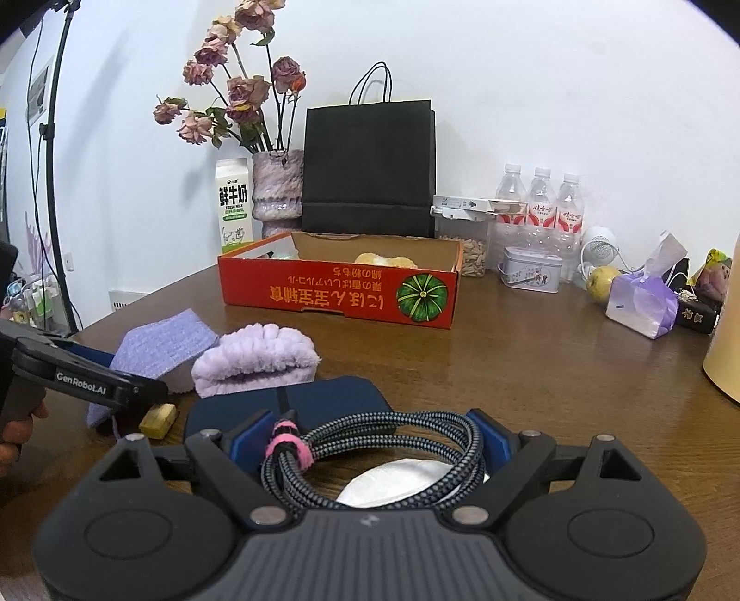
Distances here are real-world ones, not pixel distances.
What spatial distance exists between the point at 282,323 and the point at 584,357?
36.0 centimetres

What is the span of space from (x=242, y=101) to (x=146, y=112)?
61.6 cm

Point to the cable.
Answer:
[370, 444]

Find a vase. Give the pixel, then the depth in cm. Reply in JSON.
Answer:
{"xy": [277, 190], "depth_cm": 62.3}

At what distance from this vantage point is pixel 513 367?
321mm

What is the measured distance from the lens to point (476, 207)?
53.0cm

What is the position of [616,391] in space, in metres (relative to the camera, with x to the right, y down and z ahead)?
(0.242, 0.057, 0.273)

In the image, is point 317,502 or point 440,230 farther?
point 440,230

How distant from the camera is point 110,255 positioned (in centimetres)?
101.4

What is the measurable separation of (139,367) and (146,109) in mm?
1029

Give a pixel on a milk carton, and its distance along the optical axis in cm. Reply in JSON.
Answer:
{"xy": [233, 204], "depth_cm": 62.6}

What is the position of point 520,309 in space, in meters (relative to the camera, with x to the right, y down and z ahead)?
(0.216, -0.035, 0.465)

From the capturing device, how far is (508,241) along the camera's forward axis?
609 mm

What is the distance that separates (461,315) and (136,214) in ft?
3.542

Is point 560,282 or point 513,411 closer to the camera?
point 513,411

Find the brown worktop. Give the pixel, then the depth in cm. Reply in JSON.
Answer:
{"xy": [532, 370], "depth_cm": 31.4}

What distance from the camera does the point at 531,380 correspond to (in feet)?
0.981

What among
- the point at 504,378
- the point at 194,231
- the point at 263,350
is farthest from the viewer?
the point at 194,231

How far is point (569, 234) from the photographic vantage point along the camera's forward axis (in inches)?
22.19

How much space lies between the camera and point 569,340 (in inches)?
14.76

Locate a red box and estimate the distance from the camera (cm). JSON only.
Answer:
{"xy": [339, 296], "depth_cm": 41.5}

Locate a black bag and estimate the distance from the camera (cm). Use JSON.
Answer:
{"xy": [370, 171], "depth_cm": 57.5}

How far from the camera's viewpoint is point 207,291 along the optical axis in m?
0.532
